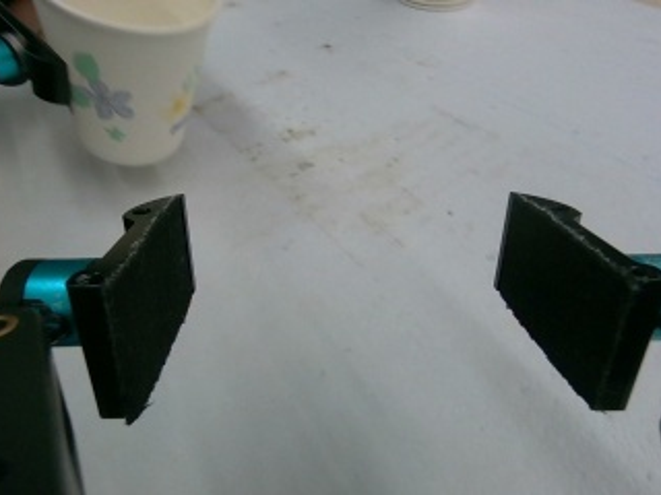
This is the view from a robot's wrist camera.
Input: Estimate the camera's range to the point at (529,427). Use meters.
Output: 0.158 m
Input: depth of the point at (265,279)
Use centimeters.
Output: 20.1 cm
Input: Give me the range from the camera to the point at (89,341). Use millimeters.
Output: 73 mm
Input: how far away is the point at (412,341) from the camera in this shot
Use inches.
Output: 7.1 in
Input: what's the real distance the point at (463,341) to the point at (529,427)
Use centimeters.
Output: 3.7 cm
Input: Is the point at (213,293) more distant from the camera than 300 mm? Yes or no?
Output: No
